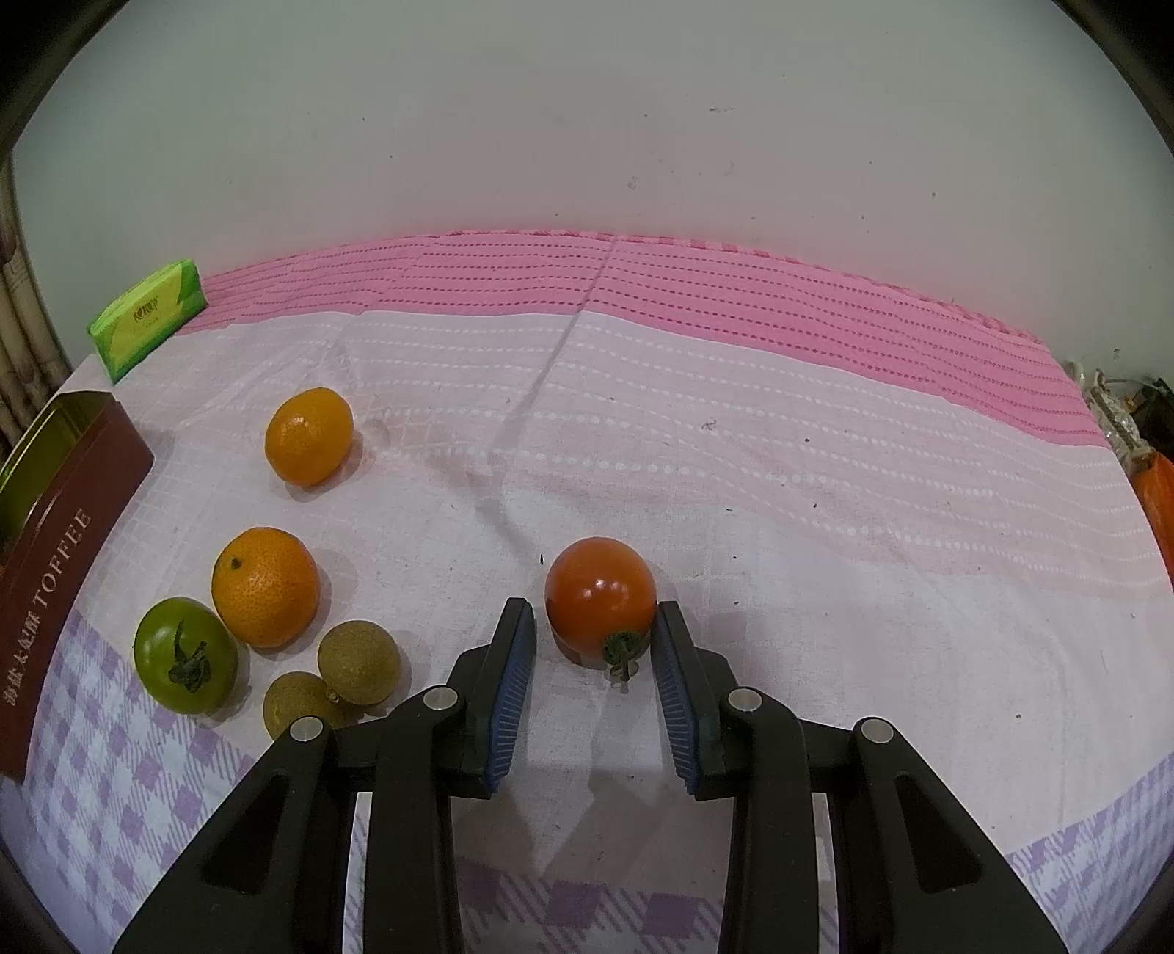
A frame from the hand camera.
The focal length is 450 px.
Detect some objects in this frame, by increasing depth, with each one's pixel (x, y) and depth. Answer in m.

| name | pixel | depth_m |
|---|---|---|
| brown round fruit | [293, 696] | 0.089 |
| brown round fruit | [359, 661] | 0.098 |
| red tomato | [601, 599] | 0.104 |
| orange citrus fruit | [265, 585] | 0.105 |
| orange citrus fruit | [309, 436] | 0.142 |

